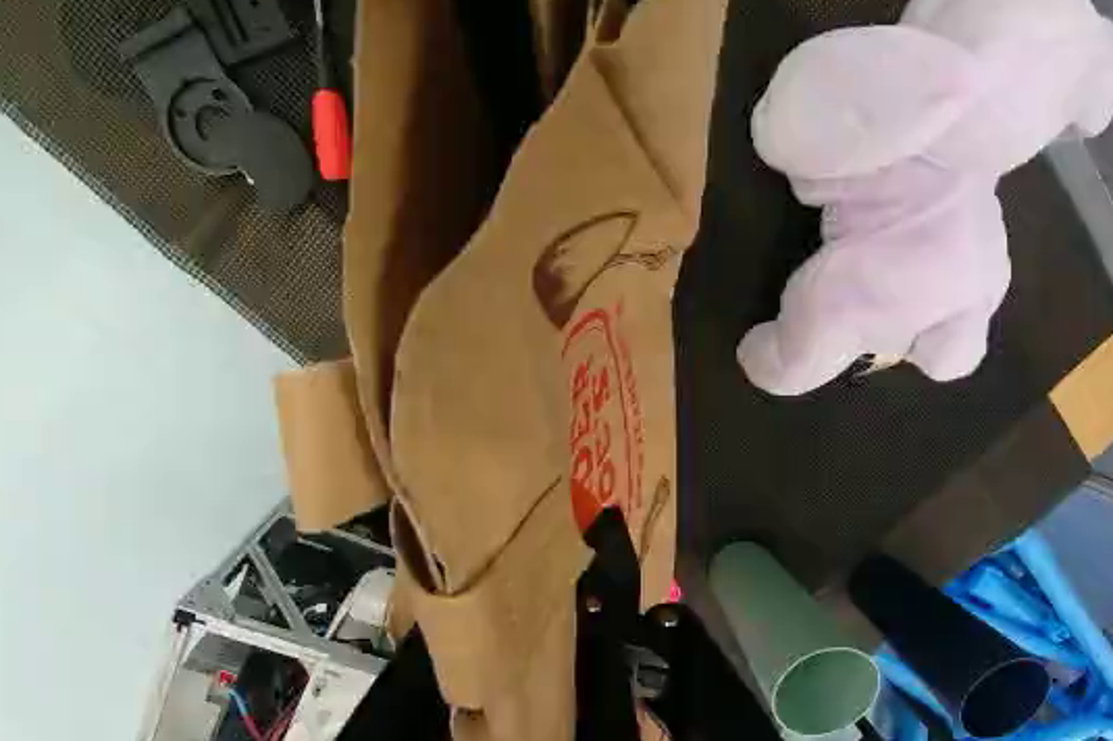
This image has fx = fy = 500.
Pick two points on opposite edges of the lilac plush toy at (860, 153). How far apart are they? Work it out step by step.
Actual size ≈ 19.3 cm
Endpoints: (760, 100), (1004, 230)
Apparent size = √((1004 - 760)² + (230 - 100)²) = 276 px
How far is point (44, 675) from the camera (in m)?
1.235
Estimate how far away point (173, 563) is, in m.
1.191
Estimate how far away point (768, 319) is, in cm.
47.9
